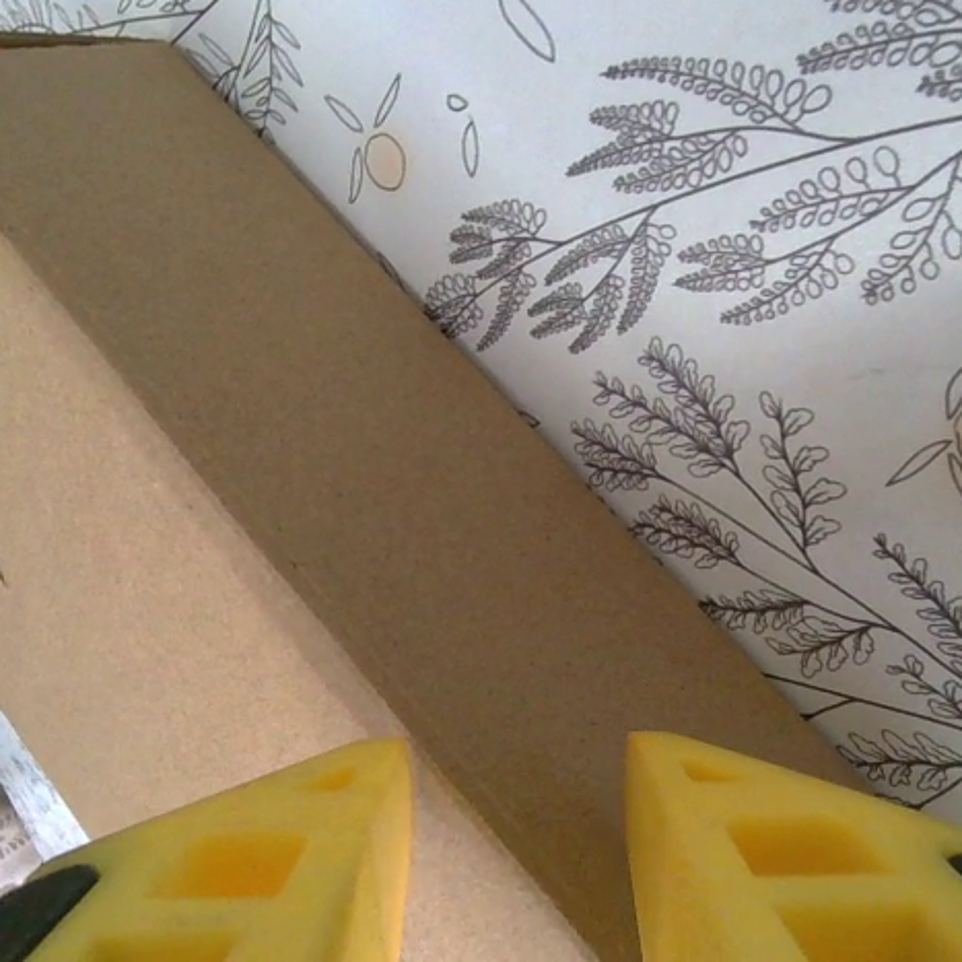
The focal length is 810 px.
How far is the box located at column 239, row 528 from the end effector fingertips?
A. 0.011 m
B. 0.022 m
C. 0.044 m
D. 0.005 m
C. 0.044 m
